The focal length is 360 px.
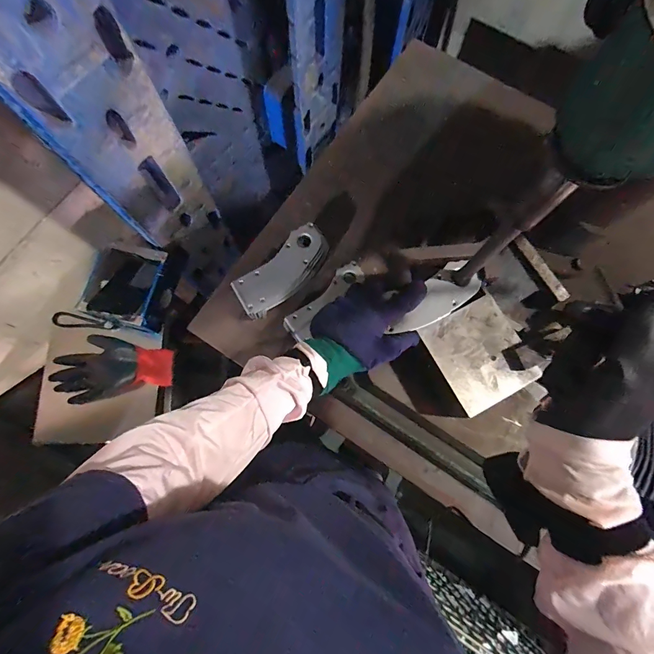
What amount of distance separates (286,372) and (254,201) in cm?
74.5

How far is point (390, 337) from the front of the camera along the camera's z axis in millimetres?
469

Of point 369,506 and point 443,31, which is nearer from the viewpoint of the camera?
point 369,506

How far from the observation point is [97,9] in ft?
1.213

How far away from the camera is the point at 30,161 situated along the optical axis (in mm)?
549

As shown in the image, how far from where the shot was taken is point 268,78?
0.778 metres

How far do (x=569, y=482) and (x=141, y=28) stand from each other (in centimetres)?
73.3

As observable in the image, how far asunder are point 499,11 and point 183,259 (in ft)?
3.906

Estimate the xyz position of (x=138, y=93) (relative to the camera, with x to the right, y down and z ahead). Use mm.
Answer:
(-238, -296, 453)

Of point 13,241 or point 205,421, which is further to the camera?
point 13,241

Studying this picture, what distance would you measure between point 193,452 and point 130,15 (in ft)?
1.909

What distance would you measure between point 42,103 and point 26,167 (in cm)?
23.0

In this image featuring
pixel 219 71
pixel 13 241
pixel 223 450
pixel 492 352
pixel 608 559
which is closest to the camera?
pixel 608 559

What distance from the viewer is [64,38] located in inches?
14.28

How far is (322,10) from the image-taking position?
63.3 centimetres

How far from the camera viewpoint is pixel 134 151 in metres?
0.508

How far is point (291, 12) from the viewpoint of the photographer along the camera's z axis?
58.4cm

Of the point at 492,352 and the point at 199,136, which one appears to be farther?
the point at 199,136

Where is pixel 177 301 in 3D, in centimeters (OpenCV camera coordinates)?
(-30.8, -5.1, 73.4)

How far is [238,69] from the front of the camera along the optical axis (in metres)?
0.707

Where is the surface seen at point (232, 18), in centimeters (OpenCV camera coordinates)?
(-16.5, -54.5, 63.0)

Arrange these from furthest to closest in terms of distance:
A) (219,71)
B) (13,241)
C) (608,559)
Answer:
(219,71) > (13,241) > (608,559)

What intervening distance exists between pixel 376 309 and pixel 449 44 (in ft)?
3.846
